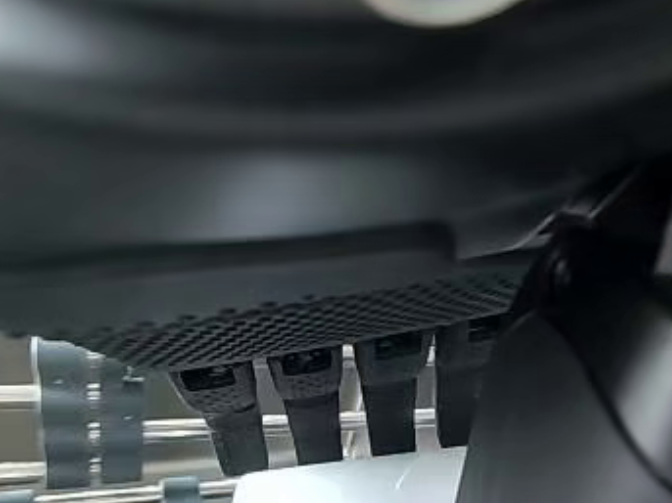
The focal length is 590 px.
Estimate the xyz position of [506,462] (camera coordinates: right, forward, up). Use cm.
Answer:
(1.7, 5.6, -2.1)

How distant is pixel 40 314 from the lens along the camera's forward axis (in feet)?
0.211

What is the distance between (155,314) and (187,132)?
0.027 metres

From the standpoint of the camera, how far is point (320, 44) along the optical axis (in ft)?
0.153

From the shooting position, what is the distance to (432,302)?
79 mm

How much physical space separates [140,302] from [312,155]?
0.091 feet

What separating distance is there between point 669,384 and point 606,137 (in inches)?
0.84

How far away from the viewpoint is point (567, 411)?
50 mm

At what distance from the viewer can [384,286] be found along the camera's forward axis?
0.066 metres

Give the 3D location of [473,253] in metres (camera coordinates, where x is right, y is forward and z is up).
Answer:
(0.014, 0.062, 0.000)

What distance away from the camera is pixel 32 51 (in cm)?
4.6

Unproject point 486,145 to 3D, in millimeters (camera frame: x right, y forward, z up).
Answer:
(13, 51, 9)

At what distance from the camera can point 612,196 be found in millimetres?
56

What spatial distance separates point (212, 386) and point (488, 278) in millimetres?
67

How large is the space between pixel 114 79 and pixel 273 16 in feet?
0.041

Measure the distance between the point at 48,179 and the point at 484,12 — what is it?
3.7 centimetres

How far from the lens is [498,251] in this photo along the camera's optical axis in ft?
0.206

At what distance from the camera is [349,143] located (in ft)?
0.166
